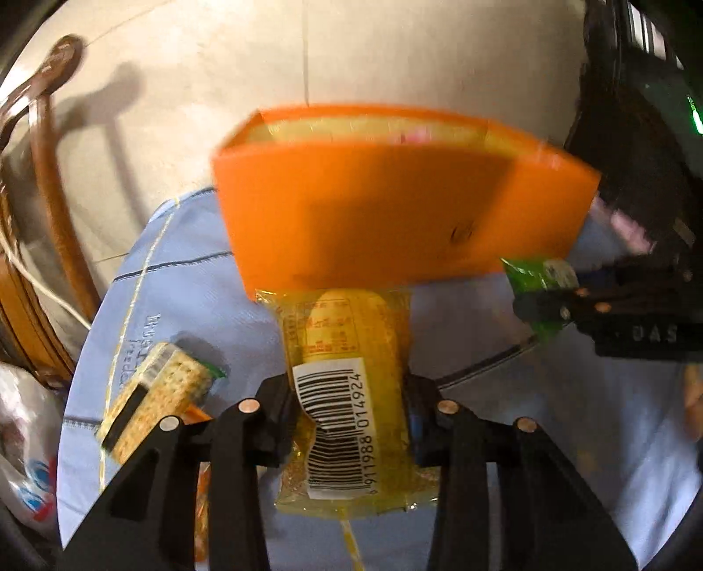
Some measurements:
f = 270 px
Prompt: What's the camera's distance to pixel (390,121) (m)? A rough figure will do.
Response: Approximately 0.31m

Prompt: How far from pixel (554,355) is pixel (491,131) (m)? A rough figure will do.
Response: Approximately 0.33m

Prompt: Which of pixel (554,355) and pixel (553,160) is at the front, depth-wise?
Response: Pixel (554,355)

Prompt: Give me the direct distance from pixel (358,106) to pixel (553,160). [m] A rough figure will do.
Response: Approximately 0.25m

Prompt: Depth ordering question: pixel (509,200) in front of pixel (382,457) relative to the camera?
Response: No

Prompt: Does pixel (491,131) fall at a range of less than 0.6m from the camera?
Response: Yes

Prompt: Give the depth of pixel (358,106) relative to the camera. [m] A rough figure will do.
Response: Approximately 0.29m

